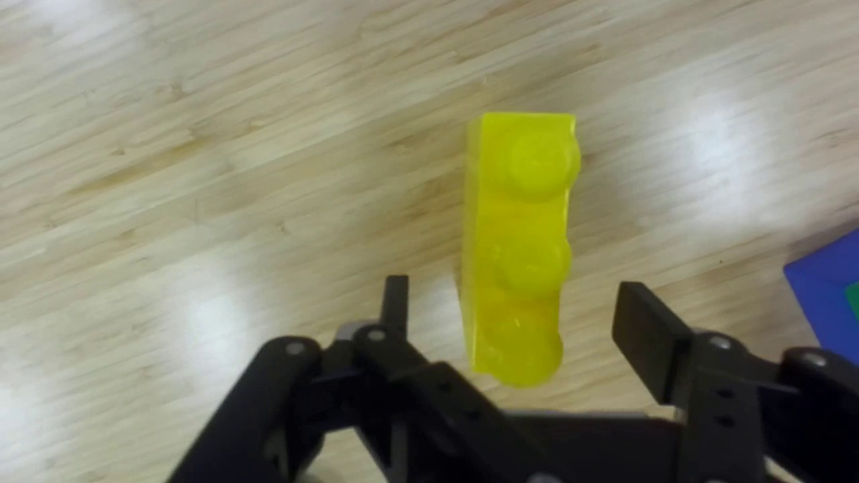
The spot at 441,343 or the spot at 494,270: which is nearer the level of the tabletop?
The spot at 441,343.
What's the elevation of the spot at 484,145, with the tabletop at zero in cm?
5.3 cm.
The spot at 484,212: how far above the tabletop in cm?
5.6 cm.
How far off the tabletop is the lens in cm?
24.5 cm.
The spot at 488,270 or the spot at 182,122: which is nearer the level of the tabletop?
The spot at 182,122.
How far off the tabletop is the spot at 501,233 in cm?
6.1 cm.
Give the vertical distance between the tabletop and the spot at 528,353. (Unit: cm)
7.8 cm.
